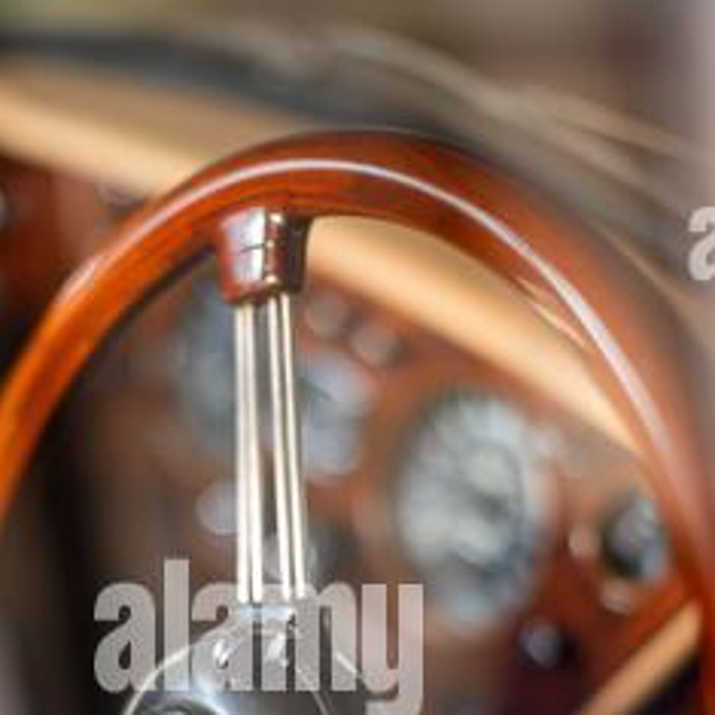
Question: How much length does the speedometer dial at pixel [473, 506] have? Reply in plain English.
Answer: Probably 0.4 feet.

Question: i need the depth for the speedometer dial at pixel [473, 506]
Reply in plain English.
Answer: That's 4.2 feet.

